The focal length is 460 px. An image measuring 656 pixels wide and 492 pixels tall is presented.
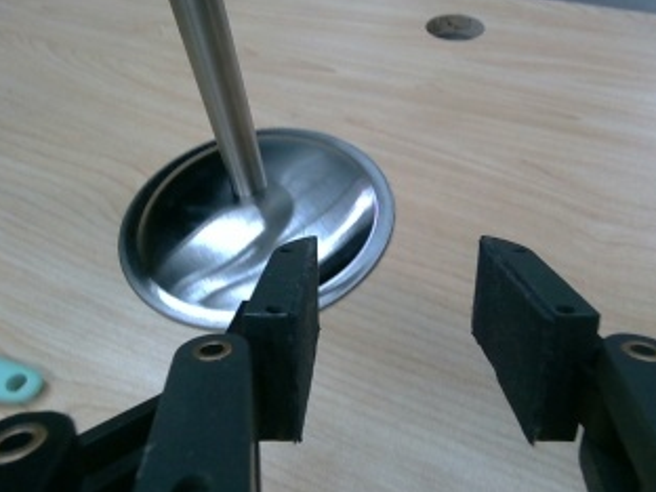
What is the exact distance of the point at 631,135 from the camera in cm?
27.2

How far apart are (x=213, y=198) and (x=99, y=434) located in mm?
194

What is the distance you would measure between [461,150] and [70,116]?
0.272 meters

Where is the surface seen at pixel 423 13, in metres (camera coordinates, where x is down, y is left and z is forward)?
(-0.208, -0.086, 0.401)

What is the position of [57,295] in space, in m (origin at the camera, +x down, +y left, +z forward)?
(0.024, 0.131, 0.231)

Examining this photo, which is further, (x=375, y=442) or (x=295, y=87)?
(x=295, y=87)

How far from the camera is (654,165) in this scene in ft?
0.832

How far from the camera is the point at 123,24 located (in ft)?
1.408

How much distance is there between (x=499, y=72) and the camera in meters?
0.329

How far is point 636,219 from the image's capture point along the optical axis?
22.9 centimetres

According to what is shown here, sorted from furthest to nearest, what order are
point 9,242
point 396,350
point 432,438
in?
1. point 9,242
2. point 396,350
3. point 432,438

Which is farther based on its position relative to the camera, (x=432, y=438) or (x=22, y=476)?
(x=432, y=438)

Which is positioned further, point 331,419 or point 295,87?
point 295,87

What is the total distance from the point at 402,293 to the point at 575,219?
0.340 ft

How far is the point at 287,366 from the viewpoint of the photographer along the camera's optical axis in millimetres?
75

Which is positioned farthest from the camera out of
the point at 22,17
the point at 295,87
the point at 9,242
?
the point at 22,17

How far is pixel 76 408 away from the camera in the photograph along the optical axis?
192mm

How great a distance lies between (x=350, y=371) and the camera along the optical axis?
0.627 feet

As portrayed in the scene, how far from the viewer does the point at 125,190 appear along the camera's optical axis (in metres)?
0.277

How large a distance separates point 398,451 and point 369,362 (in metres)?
0.037

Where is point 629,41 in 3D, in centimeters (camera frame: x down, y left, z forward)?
(-16.3, -24.0, 34.4)

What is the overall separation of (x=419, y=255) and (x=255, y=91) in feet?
0.621

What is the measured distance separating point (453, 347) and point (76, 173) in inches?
9.69
